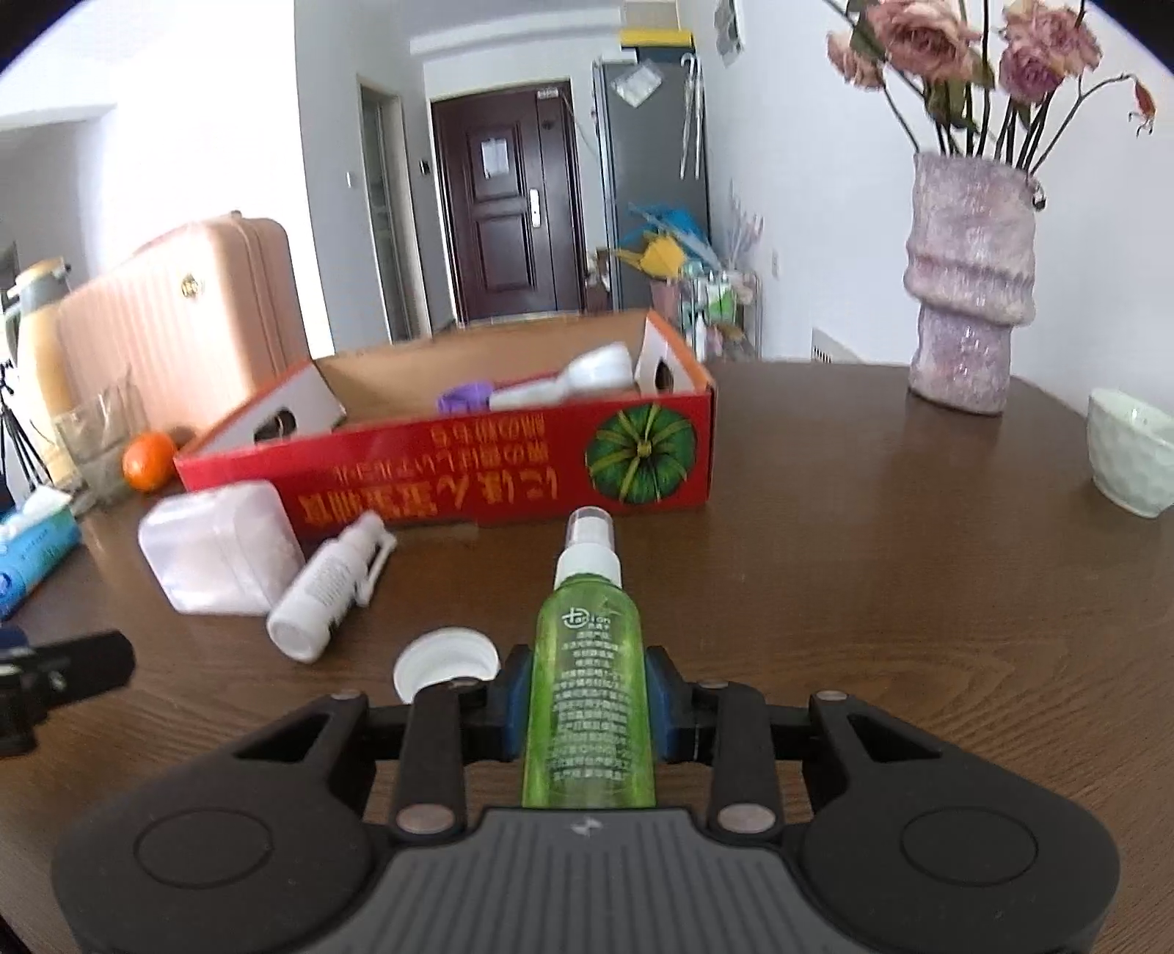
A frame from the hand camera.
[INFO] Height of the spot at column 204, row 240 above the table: 21.7 centimeters
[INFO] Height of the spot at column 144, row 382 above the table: 10.1 centimeters
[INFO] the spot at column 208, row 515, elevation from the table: 6.2 centimeters
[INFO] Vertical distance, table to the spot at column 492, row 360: 4.1 centimeters
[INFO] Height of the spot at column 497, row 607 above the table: 0.0 centimeters
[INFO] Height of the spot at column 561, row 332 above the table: 5.9 centimeters
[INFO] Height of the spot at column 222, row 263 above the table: 18.9 centimeters
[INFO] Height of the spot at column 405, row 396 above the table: 1.8 centimeters
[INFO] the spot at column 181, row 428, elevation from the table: 3.9 centimeters
